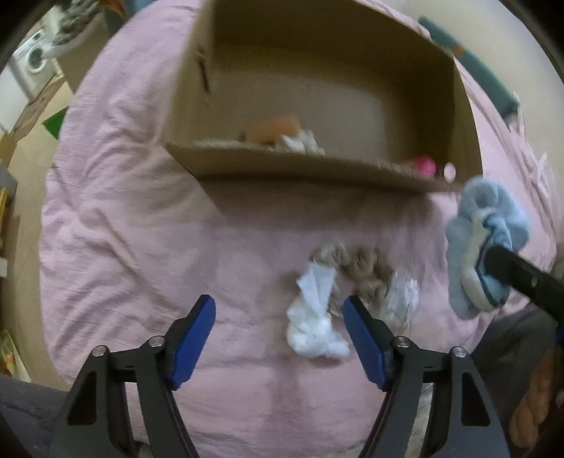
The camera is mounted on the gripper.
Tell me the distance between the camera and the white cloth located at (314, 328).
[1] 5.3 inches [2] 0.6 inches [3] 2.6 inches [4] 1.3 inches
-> [1]
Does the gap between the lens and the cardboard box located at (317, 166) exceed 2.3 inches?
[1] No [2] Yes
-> [2]
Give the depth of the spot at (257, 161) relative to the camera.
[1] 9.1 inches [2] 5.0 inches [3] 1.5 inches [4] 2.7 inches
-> [2]
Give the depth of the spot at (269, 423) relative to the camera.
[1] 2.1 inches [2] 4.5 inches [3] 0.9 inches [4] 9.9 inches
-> [2]
